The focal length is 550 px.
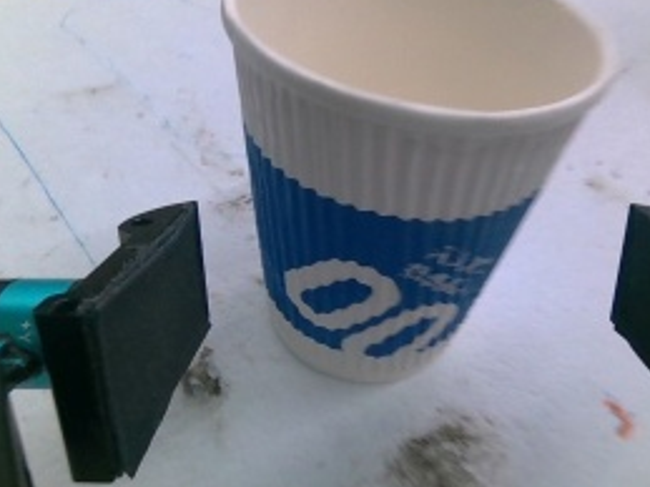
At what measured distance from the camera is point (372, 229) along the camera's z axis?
0.10 meters

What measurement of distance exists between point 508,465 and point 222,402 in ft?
0.25

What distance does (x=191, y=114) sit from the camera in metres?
0.24

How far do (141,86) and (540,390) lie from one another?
0.692 feet

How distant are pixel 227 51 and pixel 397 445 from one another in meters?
0.22

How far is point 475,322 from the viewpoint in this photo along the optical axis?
169 millimetres

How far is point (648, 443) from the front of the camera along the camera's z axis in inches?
5.66

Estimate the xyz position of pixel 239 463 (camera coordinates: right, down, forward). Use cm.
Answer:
(-2.0, 5.3, 13.4)

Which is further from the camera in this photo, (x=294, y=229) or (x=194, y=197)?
(x=194, y=197)

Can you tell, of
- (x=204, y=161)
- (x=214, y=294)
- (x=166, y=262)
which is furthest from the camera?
(x=204, y=161)

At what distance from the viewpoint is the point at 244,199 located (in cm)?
20.3

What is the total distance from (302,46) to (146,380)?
8.8 cm

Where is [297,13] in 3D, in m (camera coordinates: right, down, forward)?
(-0.006, -0.055, 0.129)

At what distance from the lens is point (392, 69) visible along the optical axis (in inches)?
5.64

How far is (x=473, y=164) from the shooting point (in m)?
0.09

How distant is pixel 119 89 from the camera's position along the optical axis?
250mm

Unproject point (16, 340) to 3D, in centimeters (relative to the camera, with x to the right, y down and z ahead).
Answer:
(-4.2, 1.3, 7.7)

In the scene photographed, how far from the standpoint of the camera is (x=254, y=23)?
118 millimetres

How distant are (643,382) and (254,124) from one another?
0.449 feet

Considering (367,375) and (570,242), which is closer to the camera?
(367,375)

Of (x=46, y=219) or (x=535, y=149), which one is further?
(x=46, y=219)

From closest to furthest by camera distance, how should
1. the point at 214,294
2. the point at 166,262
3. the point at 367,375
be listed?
the point at 166,262 < the point at 367,375 < the point at 214,294

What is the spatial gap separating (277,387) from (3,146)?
0.15 meters
